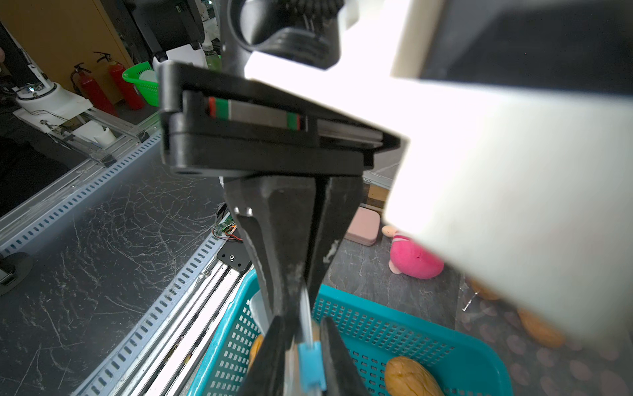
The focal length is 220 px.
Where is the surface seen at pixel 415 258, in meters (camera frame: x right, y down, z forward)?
(0.176, 0.101, 0.408)

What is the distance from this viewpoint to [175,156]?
0.200 feet

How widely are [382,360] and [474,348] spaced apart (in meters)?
0.133

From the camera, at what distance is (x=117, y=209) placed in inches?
19.83

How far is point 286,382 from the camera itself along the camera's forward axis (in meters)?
0.060

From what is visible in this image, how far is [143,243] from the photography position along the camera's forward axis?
459 millimetres

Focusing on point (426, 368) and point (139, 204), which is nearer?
point (426, 368)

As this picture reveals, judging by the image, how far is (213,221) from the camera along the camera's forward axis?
49.6 cm

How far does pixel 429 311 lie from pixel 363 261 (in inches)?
5.38

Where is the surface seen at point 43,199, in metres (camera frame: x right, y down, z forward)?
(-0.673, 0.004, 0.511)

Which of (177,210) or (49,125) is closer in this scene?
(177,210)

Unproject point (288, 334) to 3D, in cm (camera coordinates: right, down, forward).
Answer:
(-1.1, 5.0, 8.7)

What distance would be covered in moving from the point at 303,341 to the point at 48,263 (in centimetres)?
64.7

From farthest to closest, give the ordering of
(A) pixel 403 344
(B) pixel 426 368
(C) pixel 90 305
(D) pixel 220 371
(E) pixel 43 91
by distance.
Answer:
(E) pixel 43 91, (C) pixel 90 305, (B) pixel 426 368, (A) pixel 403 344, (D) pixel 220 371

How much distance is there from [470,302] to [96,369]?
639 mm

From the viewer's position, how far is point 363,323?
0.332m

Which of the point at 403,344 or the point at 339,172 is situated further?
the point at 403,344

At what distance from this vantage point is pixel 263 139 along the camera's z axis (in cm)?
7.1

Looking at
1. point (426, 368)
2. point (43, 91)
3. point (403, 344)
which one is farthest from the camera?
point (43, 91)

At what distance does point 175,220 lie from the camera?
49.3 centimetres

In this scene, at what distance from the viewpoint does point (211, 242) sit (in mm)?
467

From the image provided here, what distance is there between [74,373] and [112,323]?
71 mm
